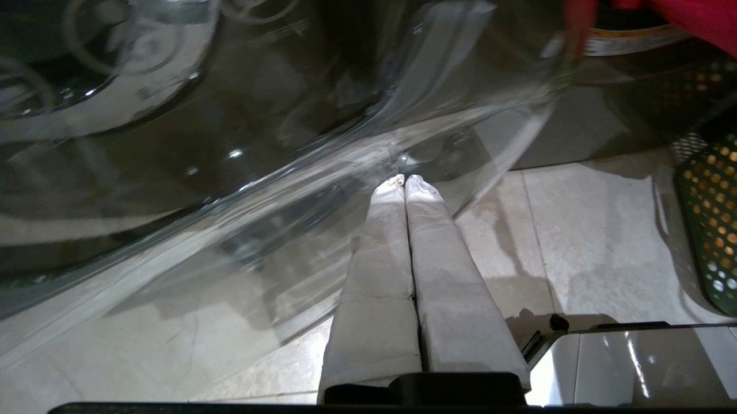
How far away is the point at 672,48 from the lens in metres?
0.502

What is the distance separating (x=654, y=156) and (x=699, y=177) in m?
0.100

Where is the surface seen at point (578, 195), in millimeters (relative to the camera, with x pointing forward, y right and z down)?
(785, 447, -36)

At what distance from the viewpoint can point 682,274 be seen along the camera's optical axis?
72.1 centimetres

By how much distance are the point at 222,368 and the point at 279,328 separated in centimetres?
12.9

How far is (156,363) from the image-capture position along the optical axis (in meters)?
0.710

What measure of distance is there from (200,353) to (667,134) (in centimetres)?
102.0

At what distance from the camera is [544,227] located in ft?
2.517

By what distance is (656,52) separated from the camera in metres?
0.504

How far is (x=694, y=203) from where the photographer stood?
743mm

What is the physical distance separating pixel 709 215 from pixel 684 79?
306 mm

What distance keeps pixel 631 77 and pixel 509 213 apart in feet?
1.078

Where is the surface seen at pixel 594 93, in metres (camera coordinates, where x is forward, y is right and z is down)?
(0.553, 0.339, -0.177)

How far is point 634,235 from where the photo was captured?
75.1cm

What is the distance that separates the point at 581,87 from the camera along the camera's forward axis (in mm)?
531

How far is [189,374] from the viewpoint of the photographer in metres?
0.703

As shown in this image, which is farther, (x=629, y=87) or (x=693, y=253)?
(x=693, y=253)

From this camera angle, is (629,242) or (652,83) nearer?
(652,83)

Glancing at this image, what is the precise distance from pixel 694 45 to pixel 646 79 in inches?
2.40

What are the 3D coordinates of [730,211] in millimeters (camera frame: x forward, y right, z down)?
(654, 642, -1)
